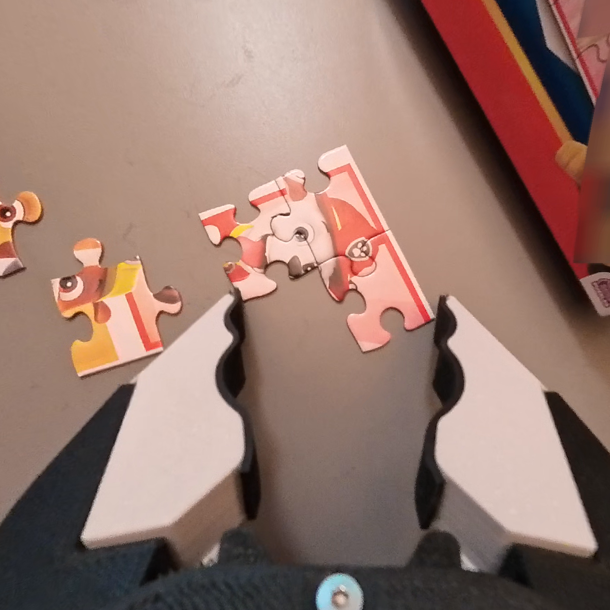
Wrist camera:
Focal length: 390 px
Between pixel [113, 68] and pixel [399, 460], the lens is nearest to pixel [399, 460].
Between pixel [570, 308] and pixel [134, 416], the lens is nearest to pixel [134, 416].
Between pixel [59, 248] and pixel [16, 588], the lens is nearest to pixel [16, 588].
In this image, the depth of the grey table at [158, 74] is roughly 0.17 metres.
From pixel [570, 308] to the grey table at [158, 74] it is 0.19 metres.
